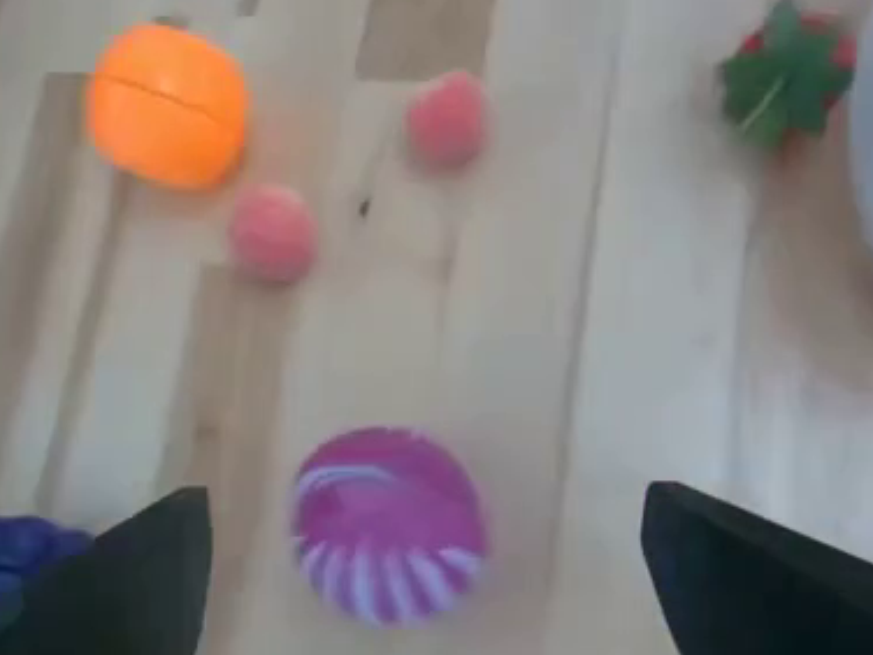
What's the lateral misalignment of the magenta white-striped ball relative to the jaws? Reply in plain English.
It comes to 0.1 inches left.

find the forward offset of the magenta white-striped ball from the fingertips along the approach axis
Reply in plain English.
2.7 inches or so.

